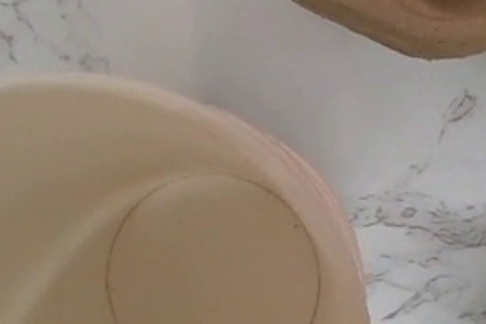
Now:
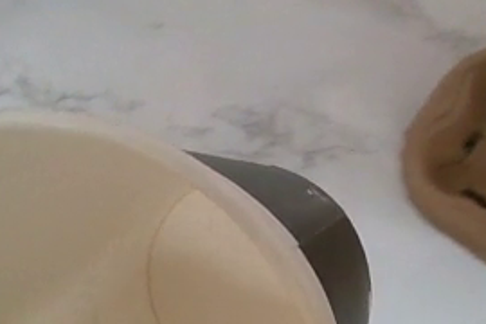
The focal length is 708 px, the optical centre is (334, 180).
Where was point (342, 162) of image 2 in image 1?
out of view
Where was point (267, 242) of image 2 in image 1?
moved
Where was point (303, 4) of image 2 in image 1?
out of view
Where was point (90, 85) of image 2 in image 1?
out of view
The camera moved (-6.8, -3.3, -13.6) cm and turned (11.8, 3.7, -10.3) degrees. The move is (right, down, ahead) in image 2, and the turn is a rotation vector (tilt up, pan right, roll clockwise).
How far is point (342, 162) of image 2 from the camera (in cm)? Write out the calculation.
In image 1: out of view, so can't triangulate
Estimated depth: about 41.9 cm
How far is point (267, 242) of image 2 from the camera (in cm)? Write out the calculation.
In image 1: it moved, so can't triangulate
Estimated depth: about 8.8 cm
